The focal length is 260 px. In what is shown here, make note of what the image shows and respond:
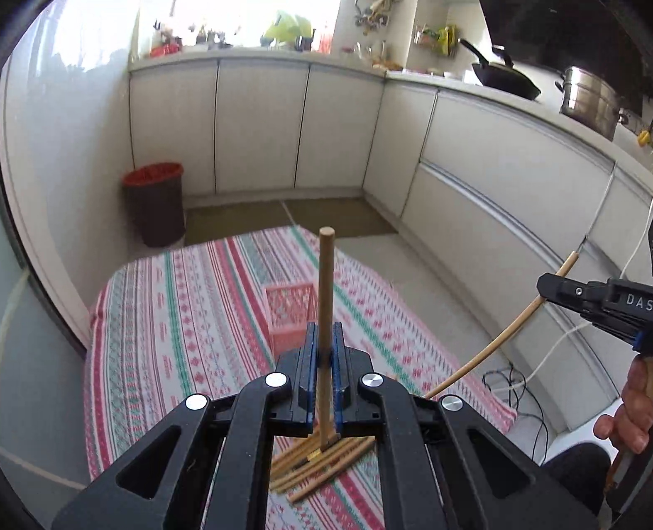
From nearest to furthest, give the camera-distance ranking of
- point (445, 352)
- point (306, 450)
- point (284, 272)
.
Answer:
point (306, 450) → point (445, 352) → point (284, 272)

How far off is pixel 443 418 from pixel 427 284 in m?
1.011

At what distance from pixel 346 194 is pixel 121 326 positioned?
133.3cm

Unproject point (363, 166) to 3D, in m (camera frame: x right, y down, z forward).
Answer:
(0.207, -0.558, 1.372)

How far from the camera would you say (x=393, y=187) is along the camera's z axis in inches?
47.37

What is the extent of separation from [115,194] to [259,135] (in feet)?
2.265

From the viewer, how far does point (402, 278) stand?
100.2cm

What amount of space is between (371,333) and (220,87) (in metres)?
1.103

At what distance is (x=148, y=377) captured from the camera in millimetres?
294

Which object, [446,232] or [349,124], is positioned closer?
[446,232]

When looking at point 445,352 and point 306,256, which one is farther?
point 306,256

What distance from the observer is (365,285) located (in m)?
0.536

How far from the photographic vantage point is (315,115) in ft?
3.557

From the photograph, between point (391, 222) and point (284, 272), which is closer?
point (284, 272)

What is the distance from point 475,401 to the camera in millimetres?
338

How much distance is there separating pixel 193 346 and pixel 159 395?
103mm

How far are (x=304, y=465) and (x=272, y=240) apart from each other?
47.3 cm

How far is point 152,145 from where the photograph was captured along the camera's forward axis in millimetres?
864

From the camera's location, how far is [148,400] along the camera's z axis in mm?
266

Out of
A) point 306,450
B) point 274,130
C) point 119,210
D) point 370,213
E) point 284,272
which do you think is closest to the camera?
point 306,450

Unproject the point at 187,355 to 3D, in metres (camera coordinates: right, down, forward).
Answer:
(-0.220, 0.142, 0.343)

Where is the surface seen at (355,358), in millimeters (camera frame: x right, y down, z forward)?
(11, 35, 91)

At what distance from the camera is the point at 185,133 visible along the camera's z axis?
903 mm
